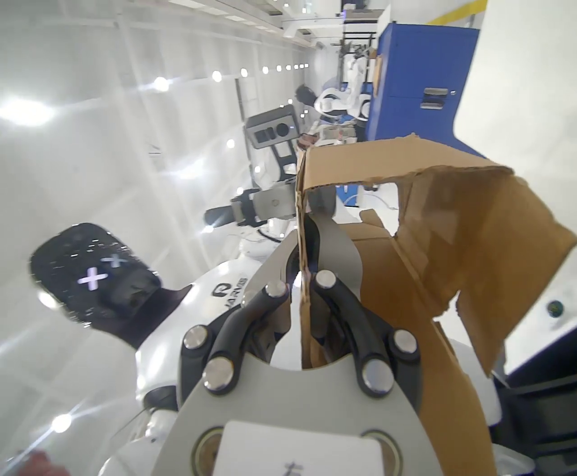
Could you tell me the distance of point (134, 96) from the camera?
3126 mm

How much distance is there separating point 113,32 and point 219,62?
228.6cm

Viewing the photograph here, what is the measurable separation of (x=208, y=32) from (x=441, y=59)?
542.0 centimetres

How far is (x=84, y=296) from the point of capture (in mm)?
336

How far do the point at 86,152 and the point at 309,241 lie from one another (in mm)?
3934

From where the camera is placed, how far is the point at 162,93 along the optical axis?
3.530 meters

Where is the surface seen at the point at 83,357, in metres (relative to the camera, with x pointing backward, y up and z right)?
(-2.422, -1.633, -2.747)

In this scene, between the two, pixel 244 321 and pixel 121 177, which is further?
pixel 121 177

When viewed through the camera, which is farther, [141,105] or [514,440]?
[141,105]

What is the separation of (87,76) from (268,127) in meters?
4.093

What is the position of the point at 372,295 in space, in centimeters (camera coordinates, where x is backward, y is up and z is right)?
(-18.0, -5.6, 6.1)

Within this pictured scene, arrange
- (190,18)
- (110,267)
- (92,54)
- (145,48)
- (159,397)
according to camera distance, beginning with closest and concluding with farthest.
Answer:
1. (159,397)
2. (110,267)
3. (92,54)
4. (145,48)
5. (190,18)

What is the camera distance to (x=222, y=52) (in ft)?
15.452

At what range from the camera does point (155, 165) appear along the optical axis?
3.517 meters

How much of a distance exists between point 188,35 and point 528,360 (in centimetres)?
600.1

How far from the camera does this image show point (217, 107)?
4692mm

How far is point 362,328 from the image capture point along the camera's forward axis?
69 millimetres

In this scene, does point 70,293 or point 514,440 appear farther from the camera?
point 514,440

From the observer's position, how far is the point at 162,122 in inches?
141.09

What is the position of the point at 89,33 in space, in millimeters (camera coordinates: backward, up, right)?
(-2485, 2660, -2876)

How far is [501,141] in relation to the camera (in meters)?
0.422

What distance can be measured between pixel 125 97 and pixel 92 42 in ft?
2.523

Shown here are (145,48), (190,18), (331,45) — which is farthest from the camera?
(331,45)
